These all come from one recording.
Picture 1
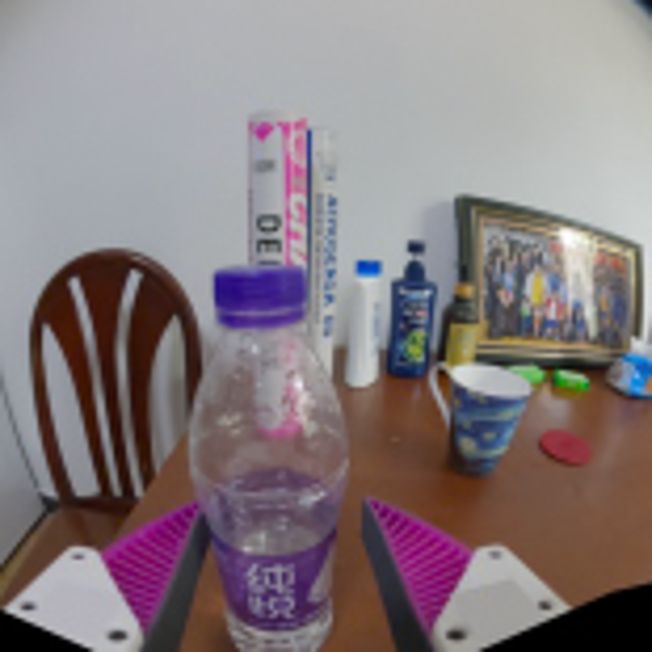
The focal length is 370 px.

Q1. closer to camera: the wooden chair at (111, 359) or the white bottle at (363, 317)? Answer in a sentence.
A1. The wooden chair at (111, 359) and the white bottle at (363, 317) differ in depth, and the closer of them is the white bottle.

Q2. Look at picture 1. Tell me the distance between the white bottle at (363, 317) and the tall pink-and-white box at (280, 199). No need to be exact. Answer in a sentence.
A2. The distance separating the white bottle at (363, 317) and the tall pink-and-white box at (280, 199) is roughly 26cm.

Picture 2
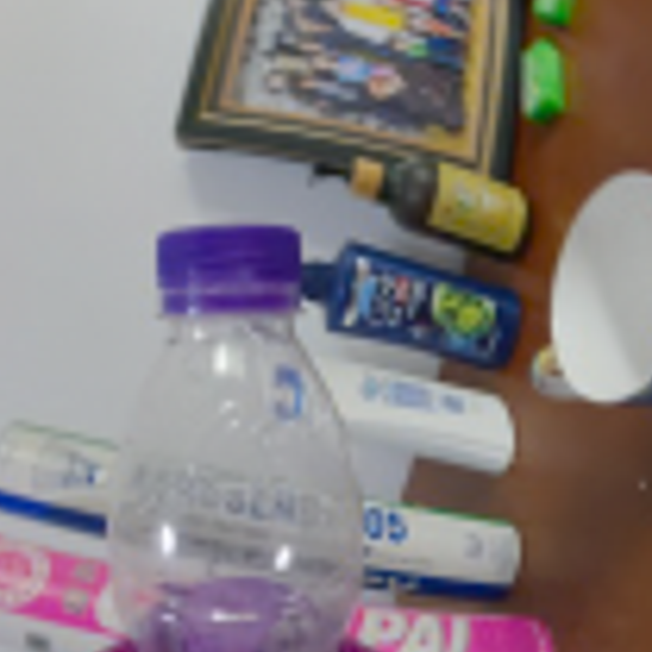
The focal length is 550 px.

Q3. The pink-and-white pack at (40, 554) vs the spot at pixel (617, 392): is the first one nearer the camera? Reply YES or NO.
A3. NO

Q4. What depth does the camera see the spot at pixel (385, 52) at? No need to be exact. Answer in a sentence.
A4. The range from the camera to the spot at pixel (385, 52) is 54cm.

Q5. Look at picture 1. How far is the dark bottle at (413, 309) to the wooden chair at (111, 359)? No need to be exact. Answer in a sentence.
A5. Between the dark bottle at (413, 309) and the wooden chair at (111, 359), the distance is 59cm.

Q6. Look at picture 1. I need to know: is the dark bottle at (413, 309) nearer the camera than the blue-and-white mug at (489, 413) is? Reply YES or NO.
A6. NO

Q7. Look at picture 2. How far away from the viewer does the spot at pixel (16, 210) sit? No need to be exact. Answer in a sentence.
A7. The estimated depth of the spot at pixel (16, 210) from the camera is 56cm.

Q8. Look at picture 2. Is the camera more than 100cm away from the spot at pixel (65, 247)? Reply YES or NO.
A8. NO

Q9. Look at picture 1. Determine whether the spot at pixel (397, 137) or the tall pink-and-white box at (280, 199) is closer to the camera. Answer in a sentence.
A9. Of the spot at pixel (397, 137) and the tall pink-and-white box at (280, 199), the shallower in depth is the tall pink-and-white box at (280, 199).

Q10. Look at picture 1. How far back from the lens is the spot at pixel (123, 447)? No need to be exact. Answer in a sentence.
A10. The spot at pixel (123, 447) has a depth from the camera of 69cm.

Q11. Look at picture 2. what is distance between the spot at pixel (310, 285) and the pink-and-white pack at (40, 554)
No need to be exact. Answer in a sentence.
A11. The estimated distance from the pink-and-white pack at (40, 554) to the spot at pixel (310, 285) is 29cm.

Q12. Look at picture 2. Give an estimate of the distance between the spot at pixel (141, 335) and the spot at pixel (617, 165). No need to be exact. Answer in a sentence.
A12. Measured point to point, the spot at pixel (141, 335) and the spot at pixel (617, 165) are 51cm apart.

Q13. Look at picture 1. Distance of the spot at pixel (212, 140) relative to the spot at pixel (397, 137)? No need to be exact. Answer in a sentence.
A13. Between the spot at pixel (397, 137) and the spot at pixel (212, 140), the distance is 39cm.

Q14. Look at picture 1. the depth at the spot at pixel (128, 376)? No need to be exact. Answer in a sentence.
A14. The depth of the spot at pixel (128, 376) is 67cm.

